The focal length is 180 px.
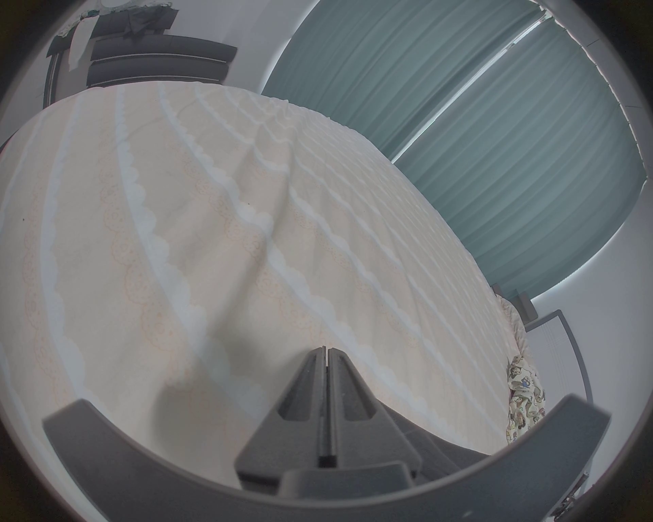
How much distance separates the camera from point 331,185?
0.264 metres

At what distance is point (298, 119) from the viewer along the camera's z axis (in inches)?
15.63

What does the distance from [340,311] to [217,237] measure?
0.111 metres

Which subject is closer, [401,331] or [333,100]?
[401,331]

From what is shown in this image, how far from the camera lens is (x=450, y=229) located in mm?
847

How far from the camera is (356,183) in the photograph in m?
0.337

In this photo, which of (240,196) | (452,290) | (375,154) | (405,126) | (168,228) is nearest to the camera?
(168,228)

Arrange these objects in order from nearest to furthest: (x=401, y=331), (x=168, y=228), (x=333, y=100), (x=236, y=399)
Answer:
(x=236, y=399) → (x=168, y=228) → (x=401, y=331) → (x=333, y=100)

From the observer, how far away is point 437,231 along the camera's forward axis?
0.571 m

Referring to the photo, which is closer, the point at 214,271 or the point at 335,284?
the point at 214,271

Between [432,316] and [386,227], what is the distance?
0.163 metres

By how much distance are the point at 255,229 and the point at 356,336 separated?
121 millimetres

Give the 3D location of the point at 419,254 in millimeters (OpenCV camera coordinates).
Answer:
(187, -15, 327)

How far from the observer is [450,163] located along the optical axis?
101.7 centimetres

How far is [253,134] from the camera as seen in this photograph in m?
0.223

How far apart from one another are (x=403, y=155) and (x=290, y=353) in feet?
4.913

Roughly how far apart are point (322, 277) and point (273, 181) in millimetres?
117

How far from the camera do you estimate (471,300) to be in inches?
16.28

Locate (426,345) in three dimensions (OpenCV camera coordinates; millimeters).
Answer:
(124, 104, 186)

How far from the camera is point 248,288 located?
10.9 cm

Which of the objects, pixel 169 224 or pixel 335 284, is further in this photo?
pixel 335 284

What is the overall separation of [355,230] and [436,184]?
1.330 metres

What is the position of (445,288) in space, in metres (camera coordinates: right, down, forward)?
(0.249, 0.056, 0.321)
